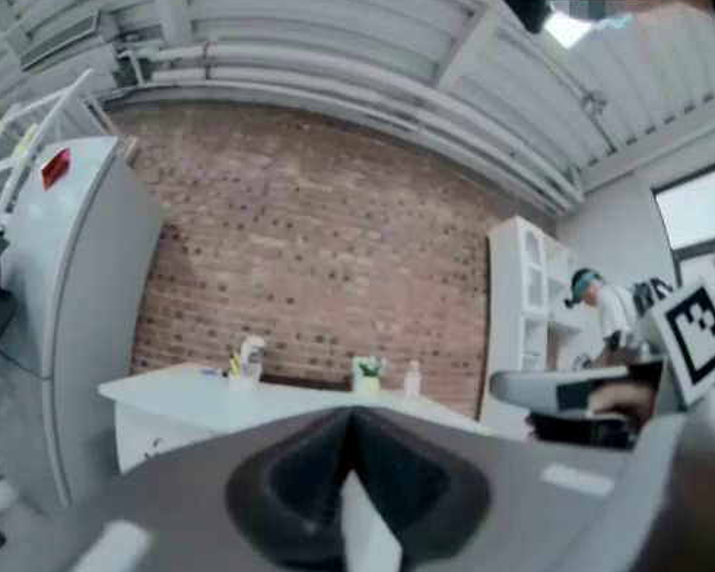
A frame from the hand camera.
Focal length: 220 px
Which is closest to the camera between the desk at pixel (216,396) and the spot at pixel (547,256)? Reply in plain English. It looks like the desk at pixel (216,396) is nearer.
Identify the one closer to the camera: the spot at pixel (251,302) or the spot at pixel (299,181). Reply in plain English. Looks like the spot at pixel (251,302).
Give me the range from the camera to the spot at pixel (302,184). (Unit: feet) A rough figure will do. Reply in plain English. Maybe 4 feet.
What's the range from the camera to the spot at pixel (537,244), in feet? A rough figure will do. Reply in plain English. The spot at pixel (537,244) sits about 4 feet away.
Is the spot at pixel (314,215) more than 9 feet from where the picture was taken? nope
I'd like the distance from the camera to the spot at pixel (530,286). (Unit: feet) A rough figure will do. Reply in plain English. It's 4 feet away.
